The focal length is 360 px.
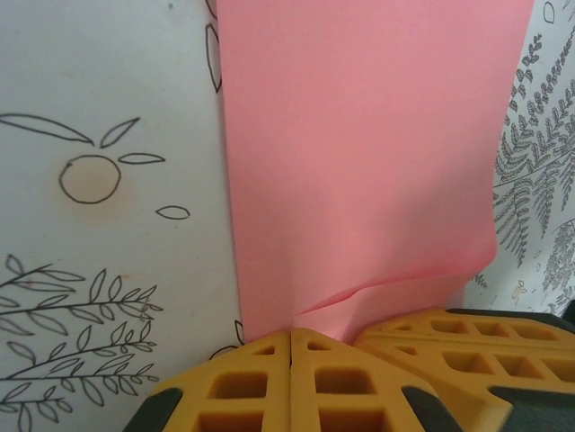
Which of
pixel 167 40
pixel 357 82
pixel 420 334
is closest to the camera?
pixel 167 40

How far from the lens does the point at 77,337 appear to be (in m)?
0.063

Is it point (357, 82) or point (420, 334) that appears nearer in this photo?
point (357, 82)

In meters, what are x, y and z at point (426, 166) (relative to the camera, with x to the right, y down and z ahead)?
(0.041, -0.014, 0.101)

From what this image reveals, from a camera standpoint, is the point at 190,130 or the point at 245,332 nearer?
the point at 190,130

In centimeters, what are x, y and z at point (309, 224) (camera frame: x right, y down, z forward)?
(0.6, 0.2, 8.3)

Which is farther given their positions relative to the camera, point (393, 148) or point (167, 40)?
point (393, 148)

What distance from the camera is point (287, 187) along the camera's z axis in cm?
7.6

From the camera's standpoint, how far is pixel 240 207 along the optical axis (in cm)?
7.2

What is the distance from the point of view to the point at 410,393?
2.38 inches

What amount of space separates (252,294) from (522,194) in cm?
12.4

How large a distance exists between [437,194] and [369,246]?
0.097ft

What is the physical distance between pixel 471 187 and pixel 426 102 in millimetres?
41

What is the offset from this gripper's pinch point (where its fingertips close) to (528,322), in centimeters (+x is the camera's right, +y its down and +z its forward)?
(7.5, -0.2, 1.6)

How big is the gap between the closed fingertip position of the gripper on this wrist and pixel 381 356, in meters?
0.025

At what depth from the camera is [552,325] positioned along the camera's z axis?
0.110 metres

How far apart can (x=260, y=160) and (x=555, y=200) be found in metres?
0.163

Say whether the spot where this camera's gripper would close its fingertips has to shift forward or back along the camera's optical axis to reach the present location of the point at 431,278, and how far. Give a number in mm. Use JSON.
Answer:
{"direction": "forward", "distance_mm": 29}

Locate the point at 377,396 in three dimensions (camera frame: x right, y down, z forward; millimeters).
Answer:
(16, 31, 60)

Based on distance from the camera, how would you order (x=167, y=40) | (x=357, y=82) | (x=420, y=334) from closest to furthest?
(x=167, y=40), (x=357, y=82), (x=420, y=334)

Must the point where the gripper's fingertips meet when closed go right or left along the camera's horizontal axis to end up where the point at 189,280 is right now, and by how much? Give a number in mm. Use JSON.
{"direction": "left", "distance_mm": 21}

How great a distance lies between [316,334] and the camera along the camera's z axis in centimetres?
8.7

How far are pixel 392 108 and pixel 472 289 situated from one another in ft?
0.324

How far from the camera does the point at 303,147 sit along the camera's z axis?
0.245 ft

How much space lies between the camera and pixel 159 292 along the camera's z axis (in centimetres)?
6.9

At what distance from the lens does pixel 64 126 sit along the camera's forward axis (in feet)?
0.167

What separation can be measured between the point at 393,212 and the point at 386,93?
33 millimetres
